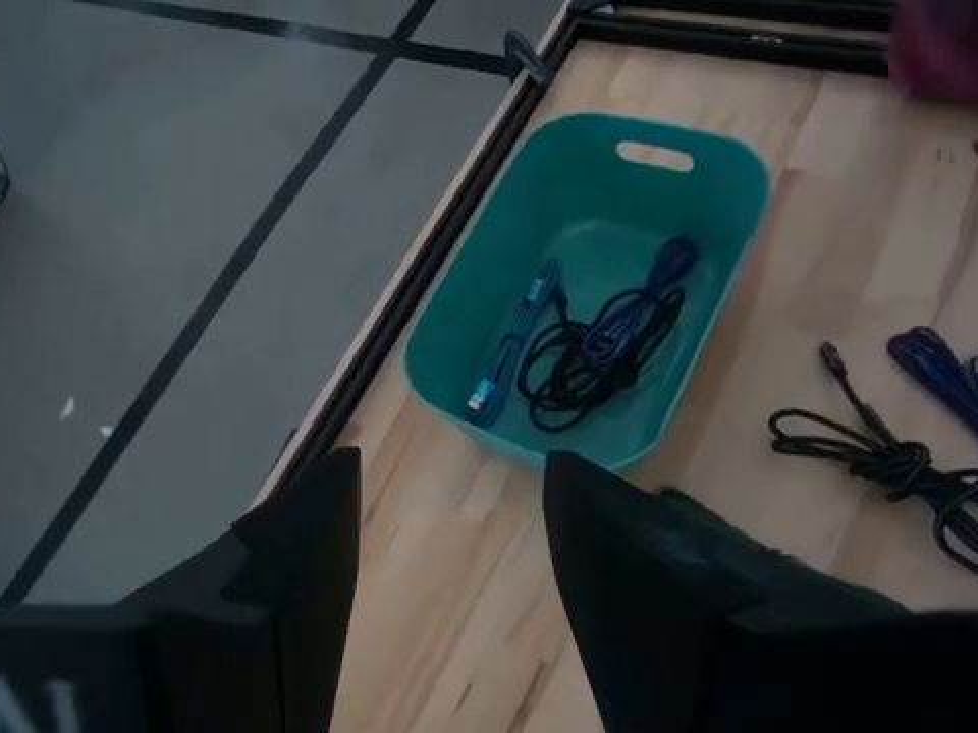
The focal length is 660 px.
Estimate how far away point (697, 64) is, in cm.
66.0
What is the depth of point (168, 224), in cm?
205.5
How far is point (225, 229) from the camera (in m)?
1.966
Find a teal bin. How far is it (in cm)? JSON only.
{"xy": [587, 206], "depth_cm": 59.9}
